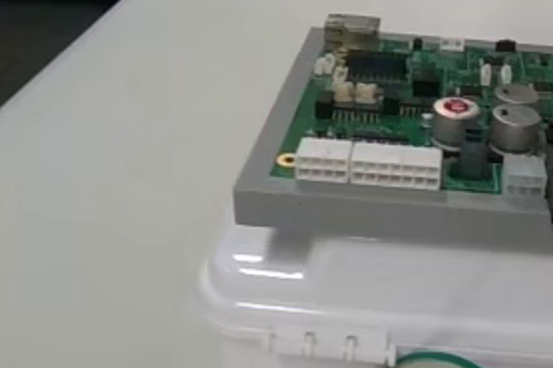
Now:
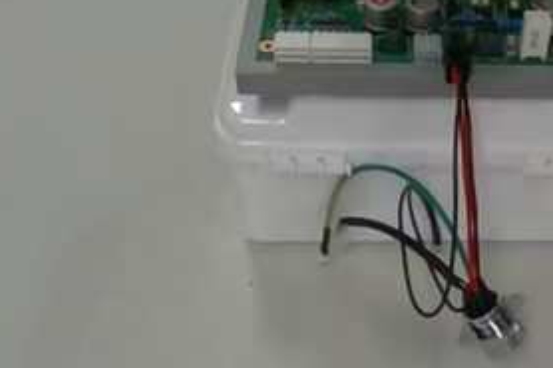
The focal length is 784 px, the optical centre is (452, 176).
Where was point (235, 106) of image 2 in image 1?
[233, 249]
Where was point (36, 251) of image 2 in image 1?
out of view
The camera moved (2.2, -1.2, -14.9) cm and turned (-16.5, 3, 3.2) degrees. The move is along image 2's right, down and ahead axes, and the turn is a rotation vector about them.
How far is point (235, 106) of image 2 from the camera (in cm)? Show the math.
Same point in image 1: (233, 249)
Lens distortion: small
Corrected for the turn = (233, 249) rotated by (16.5, -3, -3.2) degrees = (183, 34)
Parallax in y = 34 - 106 = -72 px
Pixels from centre = 34 - 176 = -142 px
Depth = (focal length * move down - pixels from centre * move ahead) / parallax = (784 * (-1.2) - (-142) * (-14.9)) / (-72) = (-940.8 - 2115.8) / (-72) = -3056.6 / (-72) = 42.5 cm
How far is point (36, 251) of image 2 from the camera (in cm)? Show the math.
Same point in image 1: out of view, so can't triangulate
Estimated depth ≈ 48.9 cm
